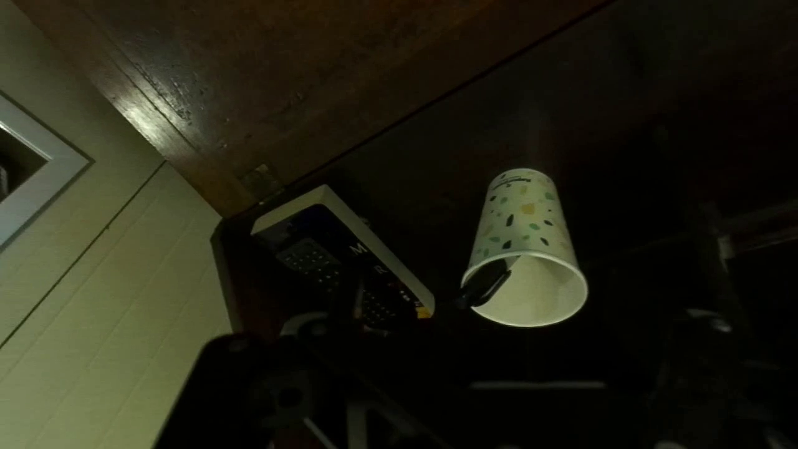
Query: Compute the real length of the cup.
Options: 124 mm | 176 mm
Result: 124 mm
Query: Depth estimate for the cup, please.
Options: 326 mm | 937 mm | 1587 mm | 553 mm
Result: 326 mm
Query: Find the true width of the cup.
Options: 378 mm | 80 mm | 174 mm | 819 mm
Result: 80 mm
